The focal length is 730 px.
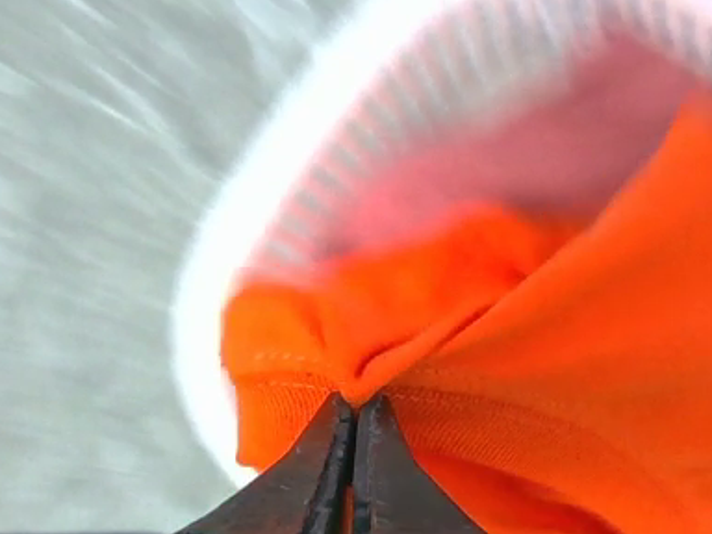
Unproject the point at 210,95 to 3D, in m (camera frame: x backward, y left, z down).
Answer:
(-0.383, 0.074, -0.087)

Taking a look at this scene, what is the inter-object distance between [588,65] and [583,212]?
5.7cm

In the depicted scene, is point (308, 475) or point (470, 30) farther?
point (470, 30)

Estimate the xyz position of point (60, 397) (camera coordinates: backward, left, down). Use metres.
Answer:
(-0.381, 0.154, 0.068)

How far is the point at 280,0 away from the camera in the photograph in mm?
380

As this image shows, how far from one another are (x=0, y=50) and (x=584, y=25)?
1.029 feet

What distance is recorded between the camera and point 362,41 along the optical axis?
0.274 metres

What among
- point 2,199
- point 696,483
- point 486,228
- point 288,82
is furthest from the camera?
point 2,199

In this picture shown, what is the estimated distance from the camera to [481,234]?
0.261 meters

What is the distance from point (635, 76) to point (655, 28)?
0.018 meters

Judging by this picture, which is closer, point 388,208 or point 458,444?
point 458,444

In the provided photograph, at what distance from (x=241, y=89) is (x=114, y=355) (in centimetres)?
15.0

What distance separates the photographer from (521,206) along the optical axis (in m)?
0.285

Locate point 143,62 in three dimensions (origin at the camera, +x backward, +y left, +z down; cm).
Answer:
(-39.4, 11.1, -10.7)

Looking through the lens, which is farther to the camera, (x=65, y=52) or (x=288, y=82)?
(x=65, y=52)

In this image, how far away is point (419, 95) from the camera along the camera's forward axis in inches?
12.10

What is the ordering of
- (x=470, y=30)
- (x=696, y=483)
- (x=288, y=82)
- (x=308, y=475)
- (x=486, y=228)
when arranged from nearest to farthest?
1. (x=308, y=475)
2. (x=696, y=483)
3. (x=486, y=228)
4. (x=470, y=30)
5. (x=288, y=82)

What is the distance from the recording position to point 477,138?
0.296 metres

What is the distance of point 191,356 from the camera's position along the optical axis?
0.273 metres

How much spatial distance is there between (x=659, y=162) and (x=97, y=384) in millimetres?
286

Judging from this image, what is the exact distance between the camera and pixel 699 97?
0.861 feet

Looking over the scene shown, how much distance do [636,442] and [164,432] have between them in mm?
235

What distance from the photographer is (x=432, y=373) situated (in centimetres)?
18.0
